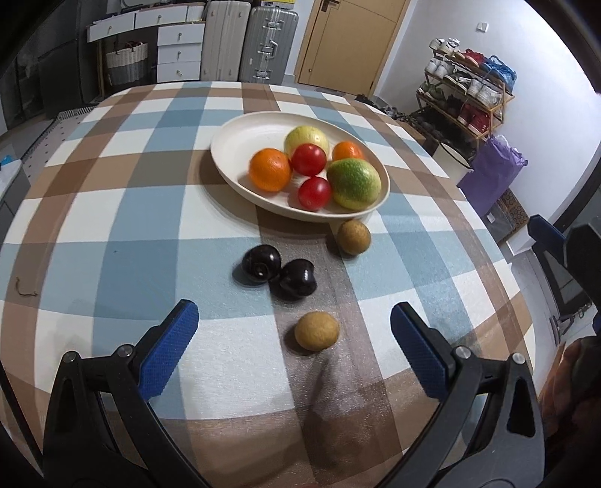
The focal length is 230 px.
- the surface at <174, 388> depth from viewpoint: 10.0 cm
- the surface at <304, 178> camera range: 23.9 cm
- distance camera to the surface at <247, 393>: 11.1 cm
- nearer item, the surface at <373, 163> vs the surface at <426, 252>: the surface at <426, 252>
